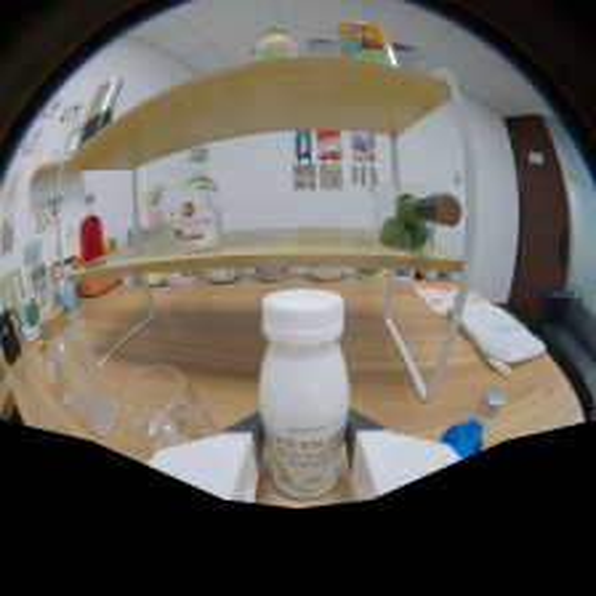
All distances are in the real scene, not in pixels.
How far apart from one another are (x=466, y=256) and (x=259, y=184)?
1.98 m

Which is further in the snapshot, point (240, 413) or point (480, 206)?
point (480, 206)

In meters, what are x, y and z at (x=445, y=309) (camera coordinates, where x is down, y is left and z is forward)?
(0.022, -0.316, 0.426)

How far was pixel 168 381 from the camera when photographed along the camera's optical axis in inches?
6.92

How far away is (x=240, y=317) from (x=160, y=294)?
0.31 meters

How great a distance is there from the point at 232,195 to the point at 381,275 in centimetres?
171.8

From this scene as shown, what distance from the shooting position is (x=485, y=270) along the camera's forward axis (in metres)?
1.90

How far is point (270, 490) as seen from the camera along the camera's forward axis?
13.7 centimetres

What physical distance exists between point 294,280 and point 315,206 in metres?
1.45

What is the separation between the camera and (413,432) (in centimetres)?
18.1

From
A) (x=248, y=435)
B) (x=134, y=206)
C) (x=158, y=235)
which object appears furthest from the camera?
(x=158, y=235)

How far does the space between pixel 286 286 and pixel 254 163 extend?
1664mm

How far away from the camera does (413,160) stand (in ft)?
5.26

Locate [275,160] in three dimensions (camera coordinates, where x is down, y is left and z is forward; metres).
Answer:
(-1.183, 0.194, 1.724)

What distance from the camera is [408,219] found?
16.0cm

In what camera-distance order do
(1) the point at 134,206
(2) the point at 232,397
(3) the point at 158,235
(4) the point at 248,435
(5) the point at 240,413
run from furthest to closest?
1. (3) the point at 158,235
2. (1) the point at 134,206
3. (2) the point at 232,397
4. (5) the point at 240,413
5. (4) the point at 248,435

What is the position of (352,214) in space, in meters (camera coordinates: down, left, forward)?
(-0.732, -0.465, 1.860)

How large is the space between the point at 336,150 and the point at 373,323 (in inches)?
71.53

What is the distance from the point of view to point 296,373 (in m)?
0.09

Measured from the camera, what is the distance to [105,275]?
185mm

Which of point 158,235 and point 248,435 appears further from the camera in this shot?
point 158,235

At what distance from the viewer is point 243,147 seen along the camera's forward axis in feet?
5.53

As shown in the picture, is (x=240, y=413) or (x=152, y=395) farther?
(x=240, y=413)
